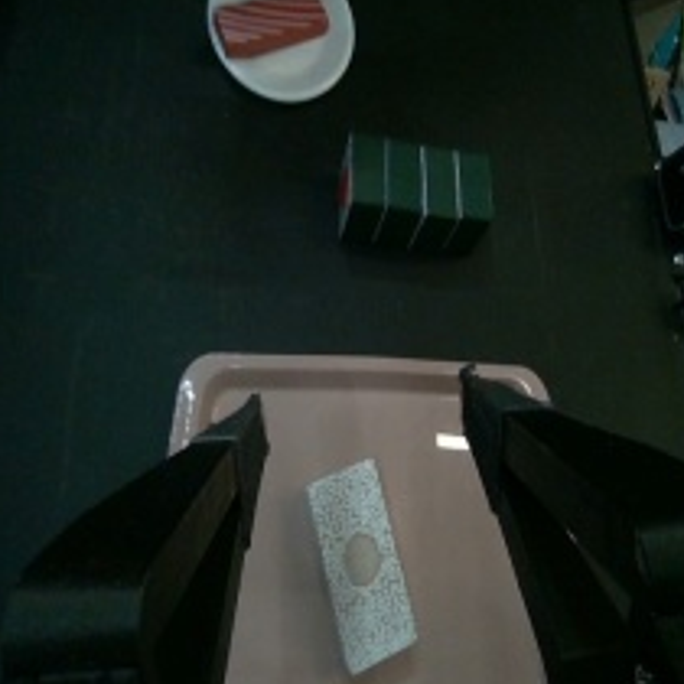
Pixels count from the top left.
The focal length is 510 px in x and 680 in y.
Operator: Give the 3D distance separating the plate at (281, 24) and the small green box at (418, 193). (in m)
Robot: I'd say 0.128 m.
Operator: distance between the pink slab at (281, 610) and the cleaver at (363, 565), in m?
Robot: I'd say 0.046 m.
Operator: How far back from the lens is the small green box at (418, 193), in m?
Robot: Close to 0.295 m.
Operator: What distance separates the pink slab at (281, 610) from the camera, in m?
Robot: It's about 0.260 m away.
